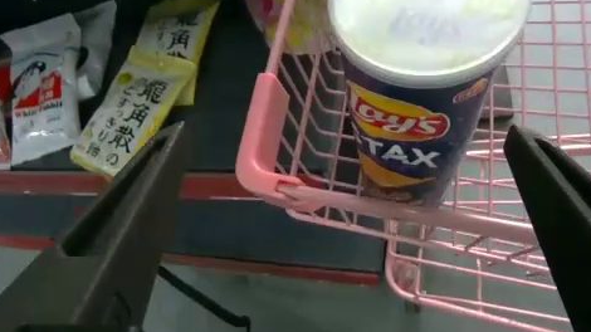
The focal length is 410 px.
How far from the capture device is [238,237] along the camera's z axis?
36.41 inches

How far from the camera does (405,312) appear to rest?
85.2 centimetres

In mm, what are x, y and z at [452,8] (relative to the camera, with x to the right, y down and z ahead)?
(52, -53, 134)

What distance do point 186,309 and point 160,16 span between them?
2.255 ft

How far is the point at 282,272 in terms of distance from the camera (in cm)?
87.6

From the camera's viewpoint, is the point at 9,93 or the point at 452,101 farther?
the point at 9,93

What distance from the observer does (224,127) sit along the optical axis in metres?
0.54

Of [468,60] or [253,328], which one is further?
[253,328]

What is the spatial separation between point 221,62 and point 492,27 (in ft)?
1.62

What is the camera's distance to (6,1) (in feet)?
2.39

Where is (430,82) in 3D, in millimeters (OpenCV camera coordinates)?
(44, -27, 132)

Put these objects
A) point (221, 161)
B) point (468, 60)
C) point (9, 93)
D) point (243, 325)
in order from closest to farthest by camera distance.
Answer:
point (468, 60), point (221, 161), point (9, 93), point (243, 325)

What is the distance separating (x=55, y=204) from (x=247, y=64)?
87.2 centimetres

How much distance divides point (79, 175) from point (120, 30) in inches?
9.92

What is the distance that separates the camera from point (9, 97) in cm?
67.4

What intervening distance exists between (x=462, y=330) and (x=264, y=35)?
67.0cm

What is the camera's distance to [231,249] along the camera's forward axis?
921mm

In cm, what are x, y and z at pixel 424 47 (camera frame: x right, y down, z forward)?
(4.2, -3.9, 13.2)

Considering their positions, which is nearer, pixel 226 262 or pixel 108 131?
pixel 108 131

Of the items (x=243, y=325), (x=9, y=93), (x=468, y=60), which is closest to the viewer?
(x=468, y=60)

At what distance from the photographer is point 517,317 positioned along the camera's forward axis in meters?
0.79

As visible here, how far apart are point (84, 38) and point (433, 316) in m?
0.81

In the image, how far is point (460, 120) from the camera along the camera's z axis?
0.16m
